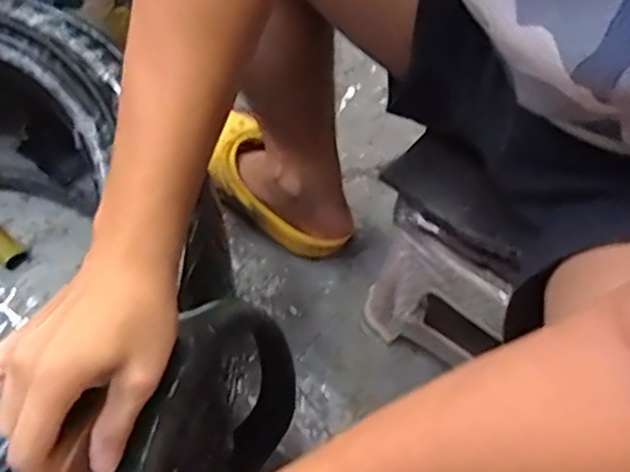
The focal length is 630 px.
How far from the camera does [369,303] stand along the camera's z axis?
687mm

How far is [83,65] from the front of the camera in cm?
54.3

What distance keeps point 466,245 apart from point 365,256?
232mm

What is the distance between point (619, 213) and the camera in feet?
1.19

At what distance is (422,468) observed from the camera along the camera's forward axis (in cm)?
24.6

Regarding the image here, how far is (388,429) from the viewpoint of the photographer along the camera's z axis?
27.1 cm

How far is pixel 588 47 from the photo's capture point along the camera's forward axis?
11.24 inches

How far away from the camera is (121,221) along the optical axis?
1.048ft

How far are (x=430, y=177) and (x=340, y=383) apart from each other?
0.24 metres

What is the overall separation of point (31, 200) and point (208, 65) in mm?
539

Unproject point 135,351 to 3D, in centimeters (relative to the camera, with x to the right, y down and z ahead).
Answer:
(-9.0, 5.7, 29.8)

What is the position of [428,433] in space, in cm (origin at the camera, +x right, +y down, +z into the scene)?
(4.4, 8.0, 25.1)

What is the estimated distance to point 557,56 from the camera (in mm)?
299

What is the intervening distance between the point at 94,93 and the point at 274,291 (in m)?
0.28

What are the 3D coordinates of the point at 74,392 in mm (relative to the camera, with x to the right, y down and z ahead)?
(-114, 74, 280)

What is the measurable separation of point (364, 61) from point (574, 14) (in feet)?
2.07

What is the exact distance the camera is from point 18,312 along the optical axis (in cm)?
68.6
